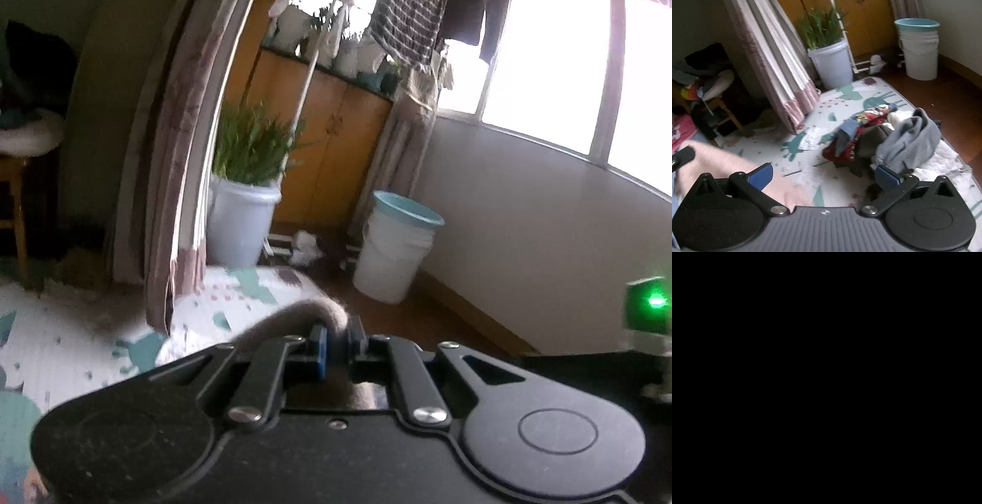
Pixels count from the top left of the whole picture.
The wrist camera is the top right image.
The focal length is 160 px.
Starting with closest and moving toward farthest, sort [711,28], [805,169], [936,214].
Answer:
[936,214] → [805,169] → [711,28]

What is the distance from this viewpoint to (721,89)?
0.921 metres

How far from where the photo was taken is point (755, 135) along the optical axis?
3.723ft

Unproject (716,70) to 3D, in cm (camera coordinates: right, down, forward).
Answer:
(-97.5, -49.5, 106.1)

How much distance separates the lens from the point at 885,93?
1.014m

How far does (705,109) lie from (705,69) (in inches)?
19.80

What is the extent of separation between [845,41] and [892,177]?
1.224 metres

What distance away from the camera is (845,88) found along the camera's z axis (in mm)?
1220

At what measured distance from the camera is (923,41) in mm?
792

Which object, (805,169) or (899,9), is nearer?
(805,169)

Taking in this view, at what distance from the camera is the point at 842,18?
1.050 metres

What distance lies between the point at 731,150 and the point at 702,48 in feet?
4.262

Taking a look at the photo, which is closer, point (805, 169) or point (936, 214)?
point (936, 214)

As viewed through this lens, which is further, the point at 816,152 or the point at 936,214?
the point at 816,152

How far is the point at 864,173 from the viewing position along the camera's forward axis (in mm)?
527

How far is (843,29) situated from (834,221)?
1366mm

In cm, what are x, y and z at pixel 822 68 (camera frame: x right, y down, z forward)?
(-4.0, -45.8, 118.3)

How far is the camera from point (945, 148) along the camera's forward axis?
1.619 feet

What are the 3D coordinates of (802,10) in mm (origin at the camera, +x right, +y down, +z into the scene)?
(-218, -1035, 1094)

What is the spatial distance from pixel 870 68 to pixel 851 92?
0.330 metres

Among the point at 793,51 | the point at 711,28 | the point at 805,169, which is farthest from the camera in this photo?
the point at 711,28

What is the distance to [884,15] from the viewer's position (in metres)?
1.176

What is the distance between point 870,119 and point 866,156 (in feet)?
0.482
